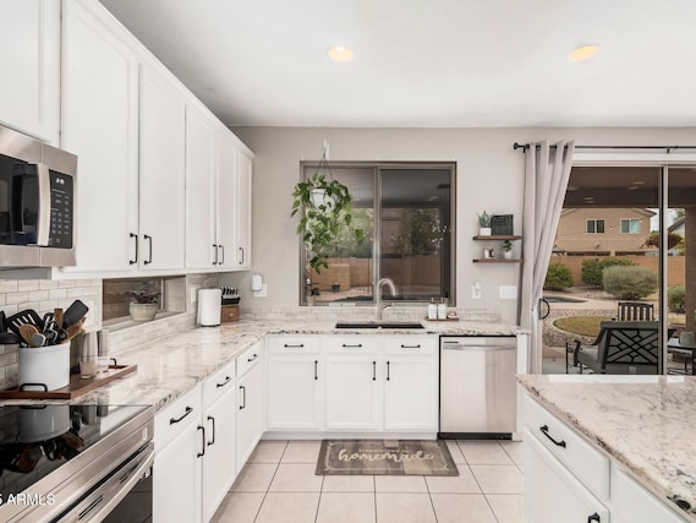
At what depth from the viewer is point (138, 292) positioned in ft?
9.37

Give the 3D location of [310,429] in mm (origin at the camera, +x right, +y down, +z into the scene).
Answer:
(-300, 1336, 3365)

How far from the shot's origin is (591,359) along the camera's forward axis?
3936 mm

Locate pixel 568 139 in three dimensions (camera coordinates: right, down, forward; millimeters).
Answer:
(2087, -1158, 3929)

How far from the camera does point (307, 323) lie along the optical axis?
146 inches

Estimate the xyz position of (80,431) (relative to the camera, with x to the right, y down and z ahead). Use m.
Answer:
(-0.79, 0.50, 1.26)

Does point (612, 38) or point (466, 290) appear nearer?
point (612, 38)

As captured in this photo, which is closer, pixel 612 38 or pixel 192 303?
pixel 612 38

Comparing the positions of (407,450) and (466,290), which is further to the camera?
(466,290)

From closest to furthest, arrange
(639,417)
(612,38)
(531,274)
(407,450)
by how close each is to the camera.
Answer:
(639,417) → (612,38) → (407,450) → (531,274)

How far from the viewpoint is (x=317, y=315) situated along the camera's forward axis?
3992 mm

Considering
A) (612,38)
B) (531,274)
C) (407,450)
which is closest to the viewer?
(612,38)

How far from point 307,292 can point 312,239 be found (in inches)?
22.7

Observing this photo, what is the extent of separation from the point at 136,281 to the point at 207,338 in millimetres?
603

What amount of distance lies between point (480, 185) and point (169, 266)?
287 cm

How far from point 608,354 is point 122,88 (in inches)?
171

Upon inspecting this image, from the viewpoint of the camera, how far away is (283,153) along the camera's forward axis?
13.2 ft

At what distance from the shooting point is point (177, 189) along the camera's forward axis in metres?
2.47

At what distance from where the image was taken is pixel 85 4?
1595mm

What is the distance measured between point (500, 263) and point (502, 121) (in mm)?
1308

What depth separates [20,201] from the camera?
123 cm

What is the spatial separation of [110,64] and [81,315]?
1047 mm

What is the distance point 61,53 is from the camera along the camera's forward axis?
4.93ft
